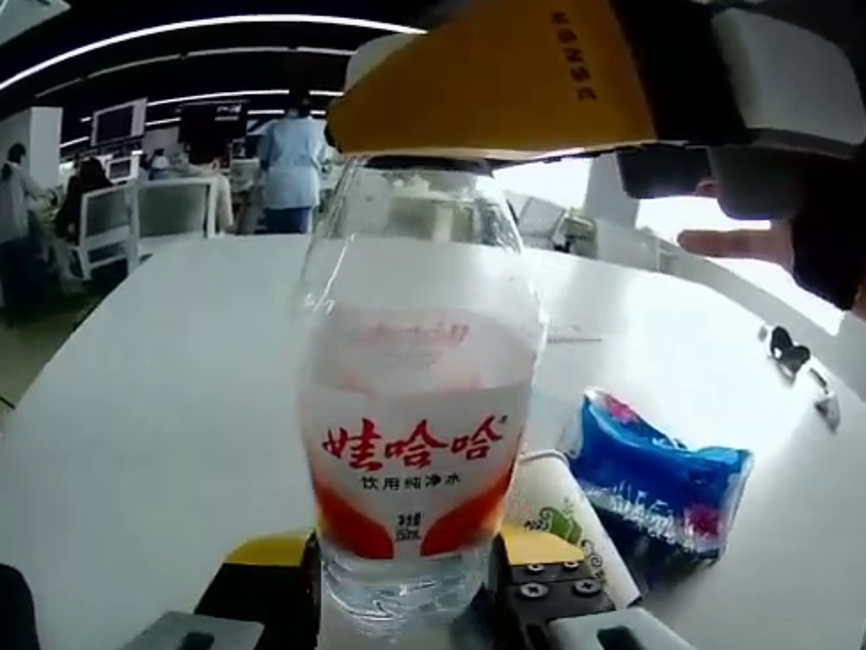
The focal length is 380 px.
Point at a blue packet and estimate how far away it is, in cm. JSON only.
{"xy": [666, 496], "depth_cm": 17.6}
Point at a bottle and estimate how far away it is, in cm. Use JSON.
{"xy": [417, 299], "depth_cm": 6.4}
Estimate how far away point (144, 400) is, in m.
0.27
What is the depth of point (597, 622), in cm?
5.6
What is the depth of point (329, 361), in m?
0.07
